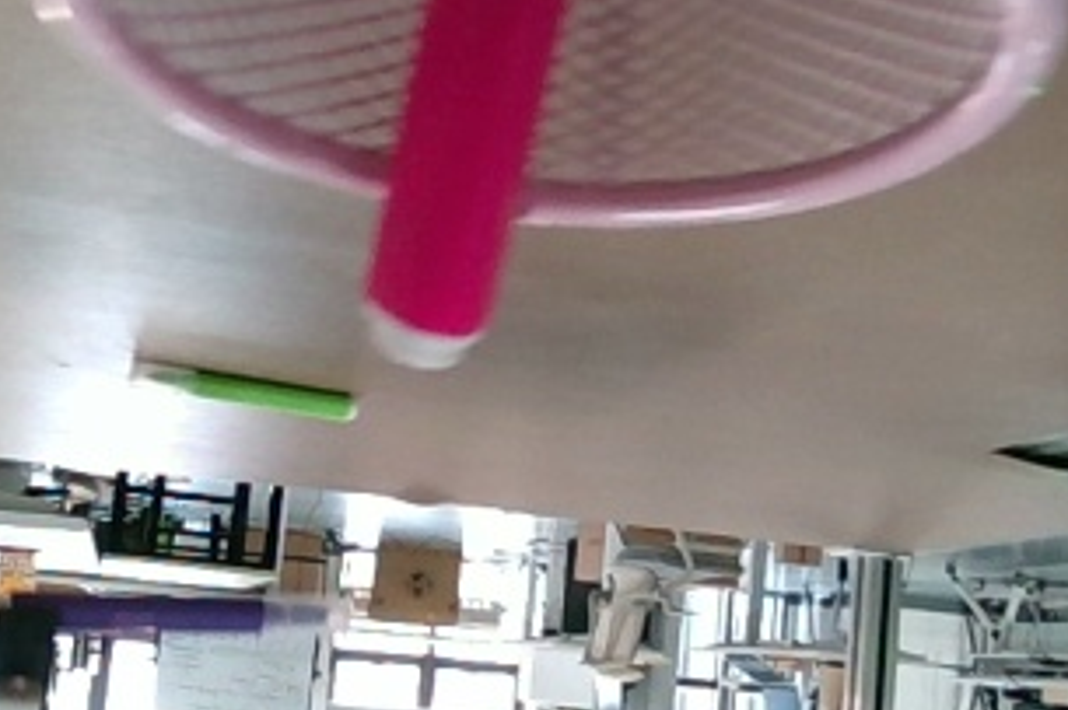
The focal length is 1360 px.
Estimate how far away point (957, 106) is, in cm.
14.2
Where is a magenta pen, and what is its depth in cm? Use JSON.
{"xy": [488, 50], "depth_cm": 14.6}
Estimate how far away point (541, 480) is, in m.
1.02
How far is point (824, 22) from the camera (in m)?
0.15
